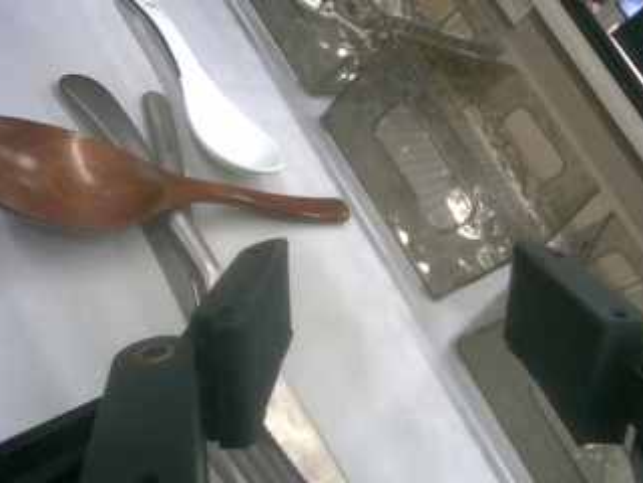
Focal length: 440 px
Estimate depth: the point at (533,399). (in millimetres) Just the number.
236

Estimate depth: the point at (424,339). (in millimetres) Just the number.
257

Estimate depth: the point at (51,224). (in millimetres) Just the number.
138

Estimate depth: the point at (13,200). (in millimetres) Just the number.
130

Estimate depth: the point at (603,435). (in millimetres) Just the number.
69

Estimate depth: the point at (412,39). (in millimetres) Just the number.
271

